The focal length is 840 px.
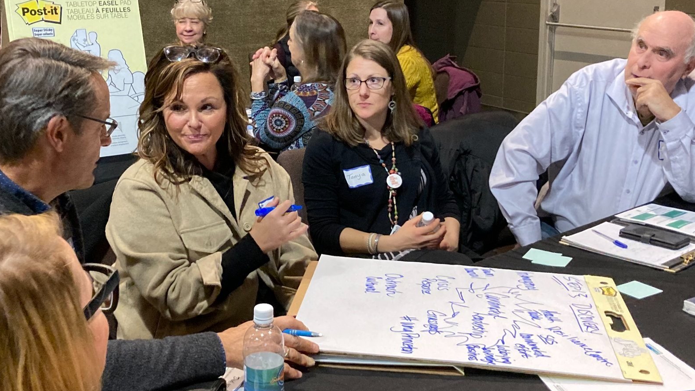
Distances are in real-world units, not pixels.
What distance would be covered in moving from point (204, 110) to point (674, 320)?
1.25 meters

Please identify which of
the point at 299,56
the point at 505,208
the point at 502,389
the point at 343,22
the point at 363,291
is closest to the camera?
the point at 502,389

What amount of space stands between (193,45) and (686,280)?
4.90 feet

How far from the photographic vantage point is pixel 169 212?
83.9 inches

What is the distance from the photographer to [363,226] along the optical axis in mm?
2857

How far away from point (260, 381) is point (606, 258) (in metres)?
1.21

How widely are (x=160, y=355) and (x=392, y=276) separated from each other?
0.67m

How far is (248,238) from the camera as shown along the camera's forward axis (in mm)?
2079

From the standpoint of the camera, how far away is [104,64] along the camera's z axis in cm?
184

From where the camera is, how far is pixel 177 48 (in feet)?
7.58

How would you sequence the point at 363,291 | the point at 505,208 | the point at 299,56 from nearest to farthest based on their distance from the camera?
the point at 363,291
the point at 505,208
the point at 299,56

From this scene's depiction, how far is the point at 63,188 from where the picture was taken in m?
1.77

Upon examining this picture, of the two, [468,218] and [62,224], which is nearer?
[62,224]

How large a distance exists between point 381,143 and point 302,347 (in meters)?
1.38

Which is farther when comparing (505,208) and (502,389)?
(505,208)

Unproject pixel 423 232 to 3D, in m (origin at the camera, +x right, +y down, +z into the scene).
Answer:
(0.24, 0.12, 2.66)

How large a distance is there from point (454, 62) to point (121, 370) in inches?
163

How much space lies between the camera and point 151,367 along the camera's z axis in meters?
1.46

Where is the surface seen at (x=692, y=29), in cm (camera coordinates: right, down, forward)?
(109, -52, 277)

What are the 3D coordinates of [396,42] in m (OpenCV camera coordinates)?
(0.30, -0.96, 5.32)

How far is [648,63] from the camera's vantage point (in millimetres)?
2817

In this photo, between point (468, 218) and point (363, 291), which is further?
point (468, 218)

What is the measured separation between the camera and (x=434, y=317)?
5.77 ft
